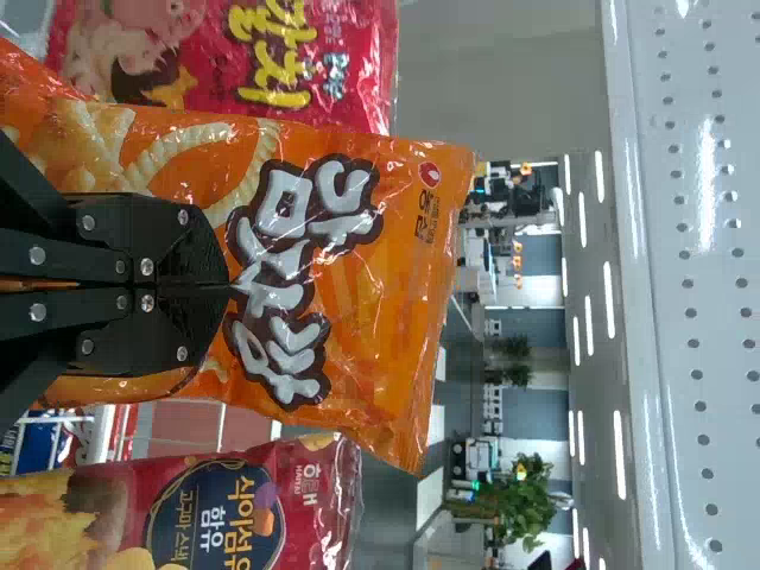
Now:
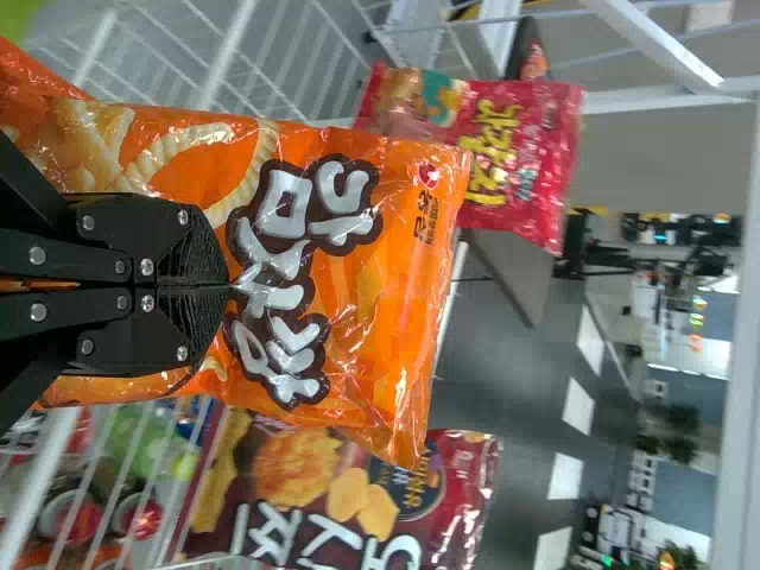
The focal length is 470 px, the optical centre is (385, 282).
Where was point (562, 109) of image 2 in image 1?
out of view
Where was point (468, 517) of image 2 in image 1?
[328, 556]
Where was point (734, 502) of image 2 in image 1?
[654, 447]
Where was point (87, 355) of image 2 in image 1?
on the gripper
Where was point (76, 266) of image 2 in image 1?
on the gripper
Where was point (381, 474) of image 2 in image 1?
[178, 544]
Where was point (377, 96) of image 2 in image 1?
out of view
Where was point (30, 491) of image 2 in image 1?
out of view
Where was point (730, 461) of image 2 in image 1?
[642, 396]
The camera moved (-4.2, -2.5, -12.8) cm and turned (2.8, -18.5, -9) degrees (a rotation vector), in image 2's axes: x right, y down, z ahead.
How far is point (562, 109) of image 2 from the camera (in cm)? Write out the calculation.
In image 1: out of view, so can't triangulate
Depth ≈ 44.1 cm
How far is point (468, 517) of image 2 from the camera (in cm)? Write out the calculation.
In image 1: (328, 556)
Lens distortion: small
Corrected for the turn = (328, 556) rotated by (-2.8, 18.5, 9) degrees = (435, 587)
Disparity in y = 587 − 517 = 70 px
Pixels from centre = 587 − 282 = 305 px
Depth = (focal length × move down − pixels from centre × move ahead) ÷ disparity = (470 × (-2.5) − 305 × (-12.8)) ÷ 70 = (-1175 − (-3904)) ÷ 70 = 2729 ÷ 70 = 39.0 cm
